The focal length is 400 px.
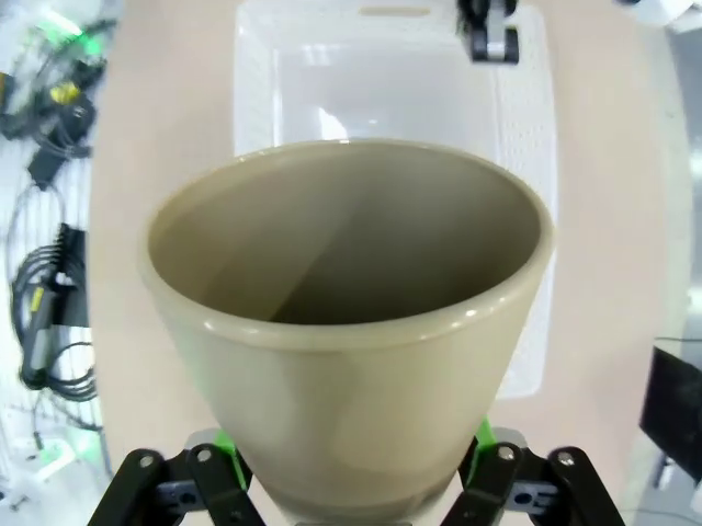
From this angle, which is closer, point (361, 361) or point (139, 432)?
point (361, 361)

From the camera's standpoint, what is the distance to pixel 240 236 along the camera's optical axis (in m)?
0.108

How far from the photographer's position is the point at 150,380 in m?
0.339

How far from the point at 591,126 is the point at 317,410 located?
1.266 ft

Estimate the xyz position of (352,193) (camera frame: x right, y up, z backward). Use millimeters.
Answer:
(0, 25, -118)

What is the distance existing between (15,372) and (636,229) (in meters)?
0.901

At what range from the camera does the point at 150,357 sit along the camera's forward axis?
33.7 cm

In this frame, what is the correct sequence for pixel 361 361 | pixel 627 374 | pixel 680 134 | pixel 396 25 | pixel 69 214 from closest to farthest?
pixel 361 361
pixel 396 25
pixel 627 374
pixel 69 214
pixel 680 134

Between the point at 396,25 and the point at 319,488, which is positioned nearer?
the point at 319,488

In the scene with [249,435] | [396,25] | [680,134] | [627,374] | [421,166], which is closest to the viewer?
[249,435]

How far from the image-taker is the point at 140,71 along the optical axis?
0.313 metres

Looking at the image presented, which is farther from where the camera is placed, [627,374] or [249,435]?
[627,374]

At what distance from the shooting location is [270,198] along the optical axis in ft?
0.363

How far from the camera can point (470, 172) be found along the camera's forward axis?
9.9 centimetres

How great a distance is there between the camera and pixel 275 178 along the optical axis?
4.29 inches

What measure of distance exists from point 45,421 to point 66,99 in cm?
50.9

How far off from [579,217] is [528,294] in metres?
0.323

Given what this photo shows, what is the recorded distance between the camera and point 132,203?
1.066 feet

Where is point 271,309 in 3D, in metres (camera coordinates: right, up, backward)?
(-0.026, -0.010, -0.125)

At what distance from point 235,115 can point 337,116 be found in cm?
9.0

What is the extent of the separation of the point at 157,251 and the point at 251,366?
3.7cm

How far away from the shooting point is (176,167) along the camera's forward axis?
322mm

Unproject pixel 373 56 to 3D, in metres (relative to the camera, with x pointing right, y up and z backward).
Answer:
(0.018, 0.196, -0.313)
